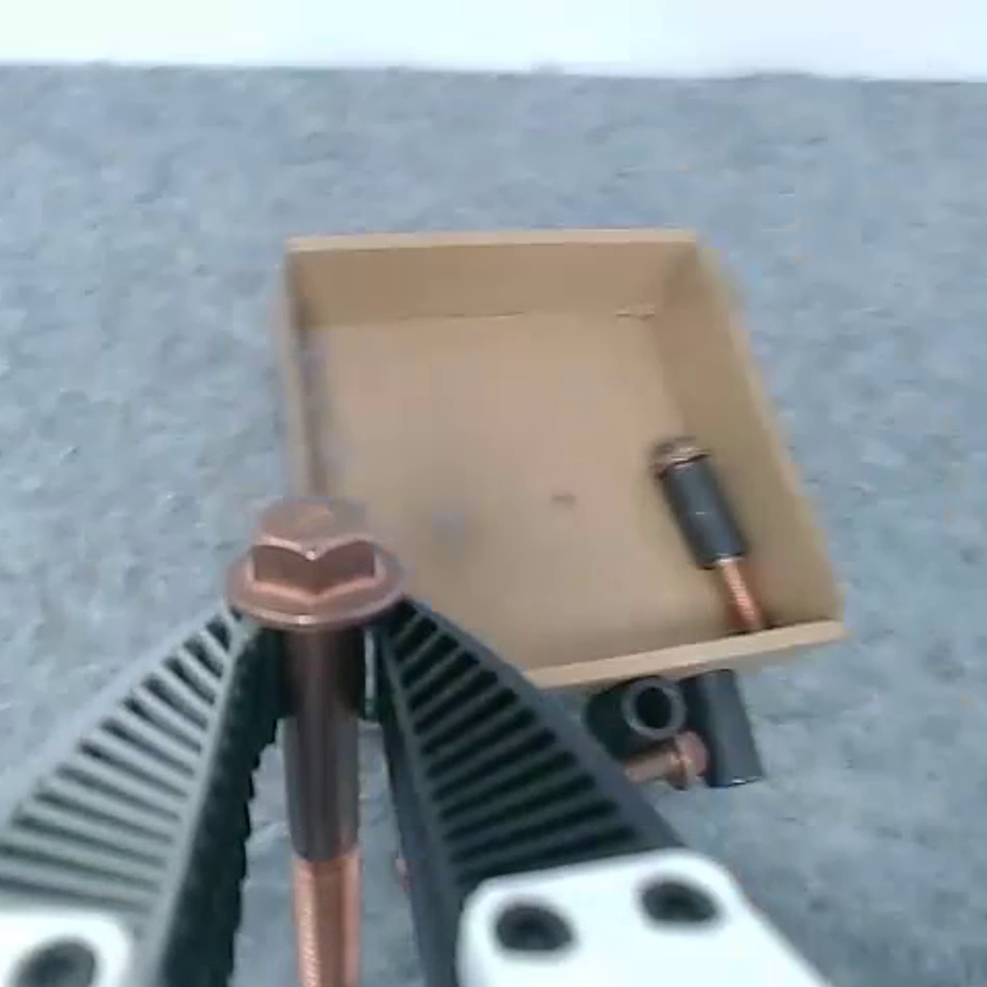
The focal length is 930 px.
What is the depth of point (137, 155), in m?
0.379
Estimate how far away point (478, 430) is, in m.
0.353
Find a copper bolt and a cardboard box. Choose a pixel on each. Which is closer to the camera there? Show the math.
Copper bolt: pixel (312, 577), depth ≈ 10.9 cm
Cardboard box: pixel (488, 383), depth ≈ 36.3 cm
Compare the depths: 10.9 < 36.3
Closer to the camera: copper bolt
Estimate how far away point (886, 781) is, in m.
0.320
